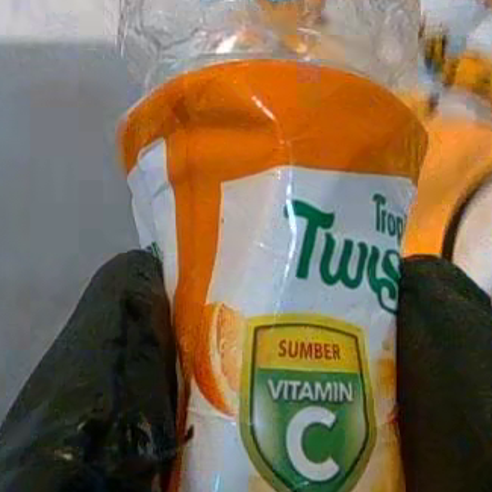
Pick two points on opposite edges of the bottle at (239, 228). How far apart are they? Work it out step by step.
Physical span ≈ 3.8 cm
Edge pixels: (138, 228), (403, 228)
Apparent span = 403 - 138 = 265 px
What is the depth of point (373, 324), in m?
0.078
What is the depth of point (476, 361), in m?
0.069
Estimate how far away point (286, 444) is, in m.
0.070
